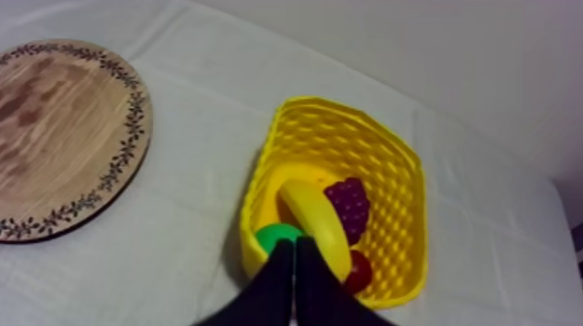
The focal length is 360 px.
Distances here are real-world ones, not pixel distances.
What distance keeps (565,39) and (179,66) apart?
0.658 m

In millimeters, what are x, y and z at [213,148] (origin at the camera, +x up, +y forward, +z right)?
(17, 429, -94)

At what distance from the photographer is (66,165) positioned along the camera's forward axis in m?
0.344

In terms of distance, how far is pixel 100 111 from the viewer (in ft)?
1.303

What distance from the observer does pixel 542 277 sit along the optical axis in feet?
1.646

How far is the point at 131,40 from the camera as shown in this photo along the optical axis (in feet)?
1.596

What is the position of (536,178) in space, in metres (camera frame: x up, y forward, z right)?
(-0.033, 0.672, 0.543)

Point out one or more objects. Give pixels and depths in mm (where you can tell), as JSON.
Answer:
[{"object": "green fruit", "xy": [273, 236]}, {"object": "yellow basket", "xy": [396, 150], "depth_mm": 407}, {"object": "banana", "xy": [312, 215], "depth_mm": 346}, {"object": "small red fruit", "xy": [360, 268], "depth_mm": 352}]

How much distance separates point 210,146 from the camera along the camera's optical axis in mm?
430

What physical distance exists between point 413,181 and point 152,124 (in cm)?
31.0

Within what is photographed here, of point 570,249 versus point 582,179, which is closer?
point 570,249

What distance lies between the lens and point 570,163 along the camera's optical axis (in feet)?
2.174

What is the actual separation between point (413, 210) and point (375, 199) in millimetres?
74

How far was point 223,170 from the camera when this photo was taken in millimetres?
417

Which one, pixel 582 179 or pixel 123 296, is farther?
pixel 582 179

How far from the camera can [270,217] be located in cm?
39.5

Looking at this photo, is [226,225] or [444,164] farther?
[444,164]

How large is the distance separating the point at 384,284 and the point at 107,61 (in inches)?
17.42
